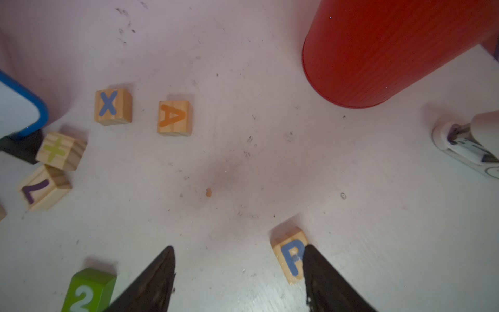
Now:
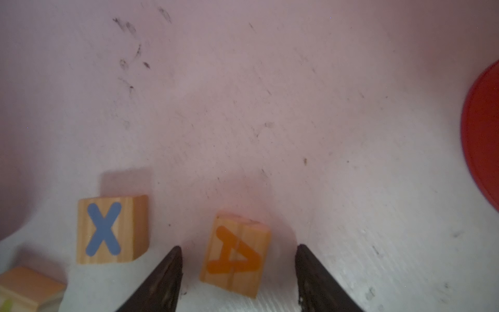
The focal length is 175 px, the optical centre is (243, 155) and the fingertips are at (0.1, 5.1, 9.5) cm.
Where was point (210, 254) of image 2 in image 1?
[160, 118]
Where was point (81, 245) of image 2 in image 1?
[96, 112]
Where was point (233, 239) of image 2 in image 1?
[169, 108]
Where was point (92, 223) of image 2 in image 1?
[102, 101]
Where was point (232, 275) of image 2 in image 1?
[172, 124]
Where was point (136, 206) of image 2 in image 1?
[125, 95]
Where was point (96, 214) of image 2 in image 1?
[104, 97]
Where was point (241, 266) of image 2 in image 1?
[175, 119]
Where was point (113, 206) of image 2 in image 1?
[113, 92]
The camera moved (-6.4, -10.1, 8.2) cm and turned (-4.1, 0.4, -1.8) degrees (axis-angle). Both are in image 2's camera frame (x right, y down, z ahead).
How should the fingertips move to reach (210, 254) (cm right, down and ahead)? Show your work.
Match in image 1: (160, 118)
Lens distortion: small
With the camera's turn undone = (160, 118) rotated by (4.1, -0.4, 1.8) degrees = (158, 102)
Shift in y = 102 - 254 = -152 px
Pixels from centre = 102 - 155 = -53 px
Depth = (focal length * move down - pixels from centre * move ahead) / shift = (175 * (-10.1) - (-53) * 8.2) / (-152) = (-1767.5 - (-434.6)) / (-152) = -1332.9 / (-152) = 8.8 cm
Right of the camera ~ -1.7 cm
Down from the camera ~ 4.6 cm
Offset = (right, down, depth) - fingertips = (-1.7, 4.6, 8.8) - (0.1, 5.1, 9.5) = (-1.8, -0.5, -0.7) cm
Would the fingertips close on that exact spot? yes
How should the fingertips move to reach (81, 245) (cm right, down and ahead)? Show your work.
Match in image 1: (96, 112)
Lens distortion: small
With the camera's turn undone = (96, 112) rotated by (4.1, -0.4, 1.8) degrees = (92, 93)
Shift in y = 93 - 245 = -152 px
Pixels from centre = 93 - 155 = -62 px
Depth = (focal length * move down - pixels from centre * move ahead) / shift = (175 * (-10.1) - (-62) * 8.2) / (-152) = (-1767.5 - (-508.4)) / (-152) = -1259.1 / (-152) = 8.3 cm
Right of the camera ~ -7.7 cm
Down from the camera ~ 4.0 cm
Offset = (right, down, depth) - fingertips = (-7.7, 4.0, 8.3) - (0.1, 5.1, 9.5) = (-7.8, -1.1, -1.2) cm
Would the fingertips close on that exact spot? no
